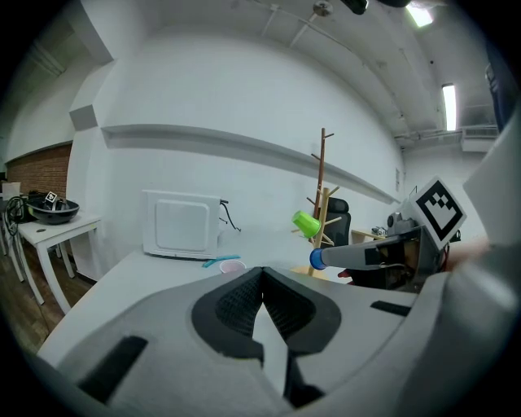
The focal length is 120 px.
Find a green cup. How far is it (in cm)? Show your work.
Location: (308, 225)
Endpoints: (297, 212), (316, 234)
Size in pixels = √((316 - 297)² + (234 - 212)²) = 29 px
Physical size ≈ 9.3 cm
Depth = focal length · physical size / size in pixels = 120 · 9.3 / 29 = 38.5 cm
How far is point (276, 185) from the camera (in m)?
1.15
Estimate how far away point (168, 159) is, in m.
0.83
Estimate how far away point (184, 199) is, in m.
0.39
